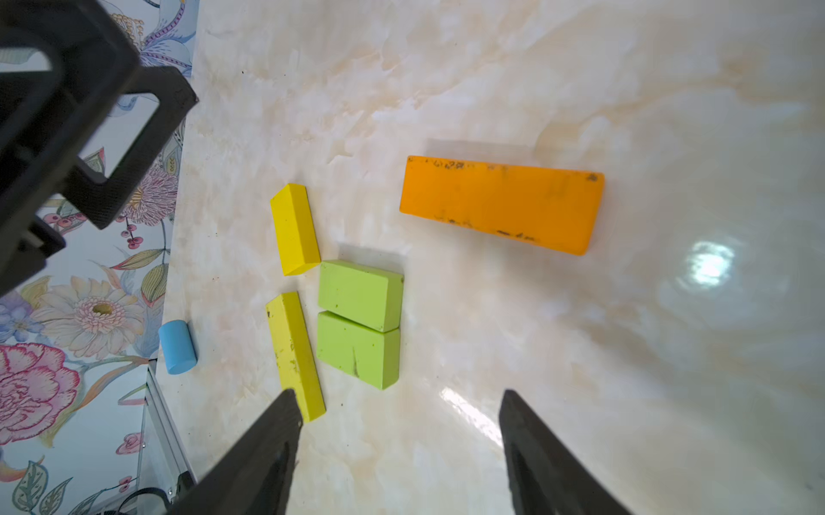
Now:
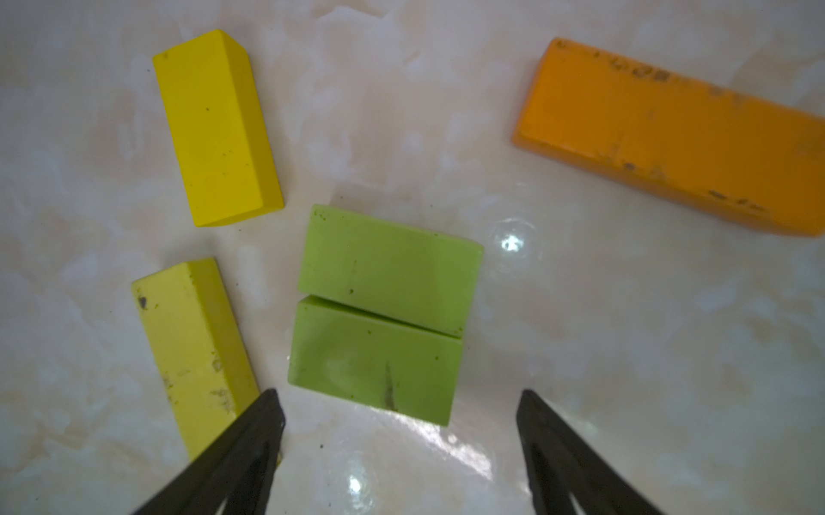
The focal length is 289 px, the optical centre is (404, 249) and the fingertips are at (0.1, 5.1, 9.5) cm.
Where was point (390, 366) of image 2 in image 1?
[354, 349]
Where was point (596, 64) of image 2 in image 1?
[427, 166]
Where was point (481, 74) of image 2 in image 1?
[395, 175]
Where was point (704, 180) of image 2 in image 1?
[494, 223]
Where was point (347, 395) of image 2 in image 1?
[338, 366]
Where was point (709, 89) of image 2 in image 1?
[487, 166]
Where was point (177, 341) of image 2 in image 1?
[278, 334]
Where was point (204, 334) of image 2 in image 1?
[287, 330]
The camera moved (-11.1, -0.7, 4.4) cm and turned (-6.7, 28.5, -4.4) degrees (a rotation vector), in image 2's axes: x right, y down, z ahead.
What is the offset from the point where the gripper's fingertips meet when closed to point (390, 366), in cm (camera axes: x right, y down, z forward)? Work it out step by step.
Match in image 1: (354, 349)
Lens distortion: small
With the camera's turn undone = (354, 349) rotated by (6.7, -28.5, 4.4) degrees = (173, 321)
Parallax in x = 173 − 390 = -217 px
Pixels from centre = 173 − 404 = -231 px
Depth = (focal length × move right − pixels from centre × move ahead) ÷ parallax = (289 × (-11.1) − (-231) × 4.4) ÷ (-217) = (-3207.9 − (-1016.4)) ÷ (-217) = -2191.5 ÷ (-217) = 10.1 cm
Right of the camera ≈ -0.5 cm
Down from the camera ≈ 3.8 cm
Offset = (right, down, depth) − fingertips = (-0.5, 3.8, 10.1) − (0.1, 5.1, 9.5) = (-0.6, -1.3, 0.6) cm
Between the fingers? maybe
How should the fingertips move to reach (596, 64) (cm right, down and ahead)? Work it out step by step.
Match in image 1: (427, 166)
Lens distortion: small
With the camera's turn undone = (427, 166) rotated by (6.7, -28.5, 4.4) degrees = (282, 114)
Parallax in x = 282 − 596 = -314 px
Pixels from centre = 282 − 404 = -122 px
Depth = (focal length × move right − pixels from centre × move ahead) ÷ parallax = (289 × (-11.1) − (-122) × 4.4) ÷ (-314) = (-3207.9 − (-536.8)) ÷ (-314) = -2671.1 ÷ (-314) = 8.5 cm
Right of the camera ≈ 5.7 cm
Down from the camera ≈ -5.1 cm
Offset = (right, down, depth) − fingertips = (5.7, -5.1, 8.5) − (0.1, 5.1, 9.5) = (5.6, -10.2, -1.0) cm
Between the fingers? no
